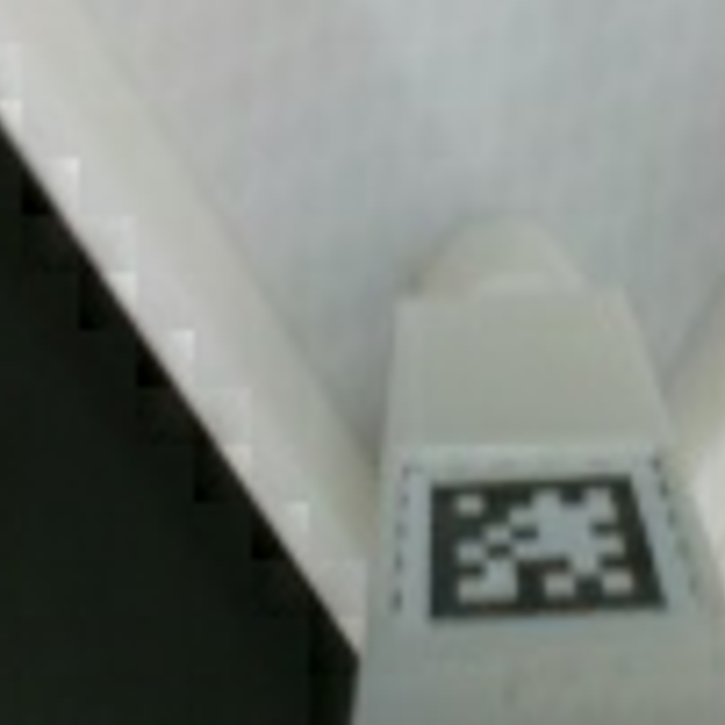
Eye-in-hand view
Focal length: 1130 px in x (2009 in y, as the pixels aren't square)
Does the camera see the surface at (x=305, y=427) from a shorter distance than the surface at (x=82, y=721)? Answer: yes
Depth to the surface at (x=319, y=68), please. Answer: approx. 17.4 cm
Compute the depth of the surface at (x=369, y=305) in camera coordinates. Answer: approx. 17.9 cm
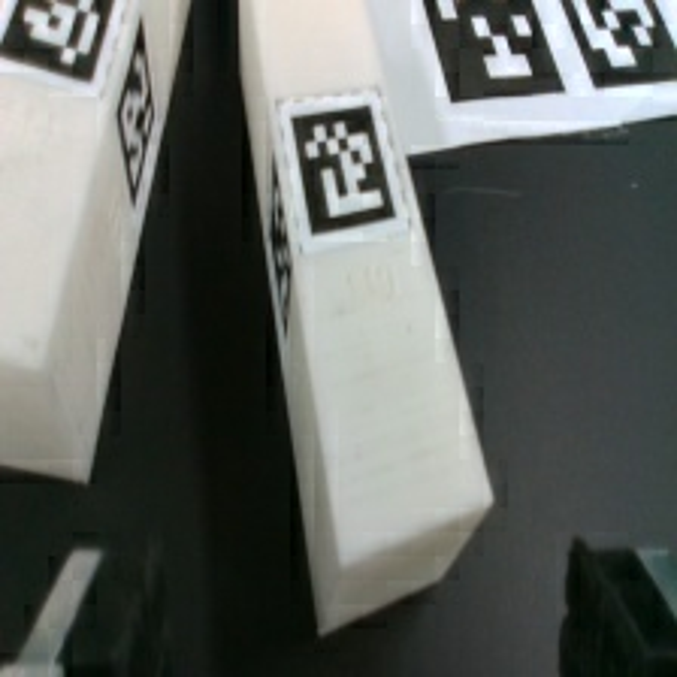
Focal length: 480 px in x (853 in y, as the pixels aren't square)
Depth to the loose white leg at (x=364, y=364), please. Answer: approx. 9.3 cm
Compute the depth of the surface at (x=527, y=188) in camera coordinates. Answer: approx. 15.9 cm
